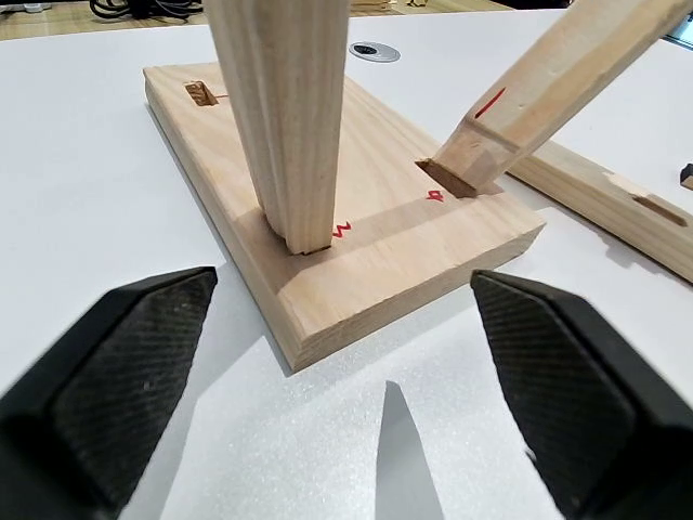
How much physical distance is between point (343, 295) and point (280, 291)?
0.02 m

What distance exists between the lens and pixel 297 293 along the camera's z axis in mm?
123

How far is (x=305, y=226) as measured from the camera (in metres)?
0.11

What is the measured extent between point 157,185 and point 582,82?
0.22m

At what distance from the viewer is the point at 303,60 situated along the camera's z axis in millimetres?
66

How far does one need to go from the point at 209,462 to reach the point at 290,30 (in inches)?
4.76

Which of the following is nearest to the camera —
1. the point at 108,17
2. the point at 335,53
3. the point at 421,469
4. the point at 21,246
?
the point at 335,53

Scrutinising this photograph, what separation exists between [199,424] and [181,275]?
0.06 metres

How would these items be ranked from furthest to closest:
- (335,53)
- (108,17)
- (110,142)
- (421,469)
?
(108,17)
(110,142)
(421,469)
(335,53)

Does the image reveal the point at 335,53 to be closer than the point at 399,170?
Yes

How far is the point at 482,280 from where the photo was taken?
9.2 centimetres

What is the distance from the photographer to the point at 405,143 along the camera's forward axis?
18.6cm

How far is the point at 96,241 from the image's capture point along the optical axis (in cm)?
15.8

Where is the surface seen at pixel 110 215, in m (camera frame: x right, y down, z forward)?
(-0.122, -0.028, 0.171)

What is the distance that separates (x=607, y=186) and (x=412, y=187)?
14.7 cm

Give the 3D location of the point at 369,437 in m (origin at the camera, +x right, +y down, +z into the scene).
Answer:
(0.008, 0.060, 0.118)

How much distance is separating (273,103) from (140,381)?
0.213ft

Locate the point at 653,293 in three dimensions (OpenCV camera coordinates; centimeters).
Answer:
(17.3, 1.4, 18.5)

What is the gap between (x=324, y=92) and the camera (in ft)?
0.24

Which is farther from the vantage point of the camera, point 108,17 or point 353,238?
point 108,17

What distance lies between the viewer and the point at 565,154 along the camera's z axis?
0.770 ft

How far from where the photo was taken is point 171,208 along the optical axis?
0.594 ft

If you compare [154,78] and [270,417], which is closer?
[270,417]
